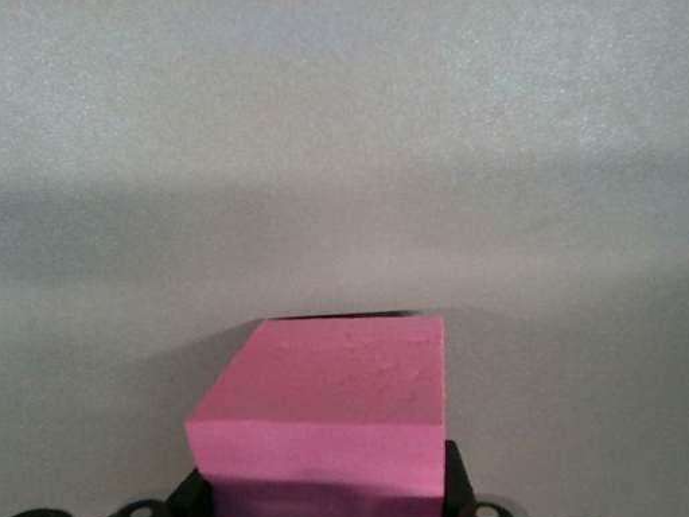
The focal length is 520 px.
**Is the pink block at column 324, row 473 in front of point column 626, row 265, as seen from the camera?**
yep

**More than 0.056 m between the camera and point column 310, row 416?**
yep

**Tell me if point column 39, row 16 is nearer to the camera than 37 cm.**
yep

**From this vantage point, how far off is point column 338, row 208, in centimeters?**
17 cm

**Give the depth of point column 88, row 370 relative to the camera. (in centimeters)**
18 cm

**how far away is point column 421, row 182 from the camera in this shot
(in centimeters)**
17 cm

